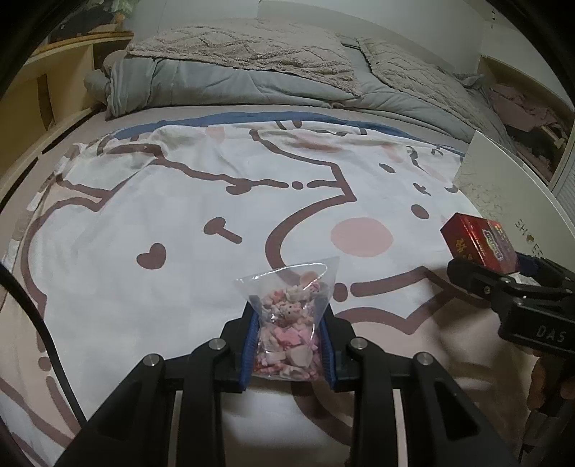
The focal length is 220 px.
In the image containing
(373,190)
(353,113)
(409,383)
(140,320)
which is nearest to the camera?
(409,383)

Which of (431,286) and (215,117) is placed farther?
(215,117)

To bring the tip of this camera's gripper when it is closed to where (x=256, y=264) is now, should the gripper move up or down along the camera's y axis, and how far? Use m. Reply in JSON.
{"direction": "up", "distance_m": 0.022}

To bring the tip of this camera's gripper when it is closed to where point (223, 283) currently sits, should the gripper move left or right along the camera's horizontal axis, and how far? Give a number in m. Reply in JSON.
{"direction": "left", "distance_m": 0.041}

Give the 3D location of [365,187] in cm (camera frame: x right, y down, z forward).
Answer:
(9.0, -6.6, 23.1)

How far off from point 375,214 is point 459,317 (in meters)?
0.128

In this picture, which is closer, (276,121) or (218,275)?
(218,275)

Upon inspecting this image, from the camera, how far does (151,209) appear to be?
0.575ft

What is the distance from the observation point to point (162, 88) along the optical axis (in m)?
0.376

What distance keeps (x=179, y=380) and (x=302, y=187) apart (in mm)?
199

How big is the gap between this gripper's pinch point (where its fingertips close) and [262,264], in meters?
0.037

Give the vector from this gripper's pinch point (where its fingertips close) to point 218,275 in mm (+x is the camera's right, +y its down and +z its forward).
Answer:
(-46, -15, 16)

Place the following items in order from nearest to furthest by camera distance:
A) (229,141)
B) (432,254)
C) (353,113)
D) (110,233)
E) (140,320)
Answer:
(140,320) < (110,233) < (432,254) < (229,141) < (353,113)

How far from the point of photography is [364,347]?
0.073 meters

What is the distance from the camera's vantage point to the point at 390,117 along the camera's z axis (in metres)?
0.575

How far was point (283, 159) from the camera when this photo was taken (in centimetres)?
24.9

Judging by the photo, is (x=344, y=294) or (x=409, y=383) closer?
(x=409, y=383)

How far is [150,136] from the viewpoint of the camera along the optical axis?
8.26 inches

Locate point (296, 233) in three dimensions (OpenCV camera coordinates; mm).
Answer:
(9, -10, 178)

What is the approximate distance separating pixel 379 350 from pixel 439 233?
0.622ft

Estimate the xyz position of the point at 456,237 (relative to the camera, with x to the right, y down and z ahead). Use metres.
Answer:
(0.118, -0.006, 0.119)

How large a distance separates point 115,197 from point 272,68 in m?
0.517

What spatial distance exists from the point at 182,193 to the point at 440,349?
0.256 m

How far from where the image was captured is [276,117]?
295mm

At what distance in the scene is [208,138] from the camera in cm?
24.4

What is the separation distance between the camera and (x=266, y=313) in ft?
0.348

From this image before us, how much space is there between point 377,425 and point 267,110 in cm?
52.8
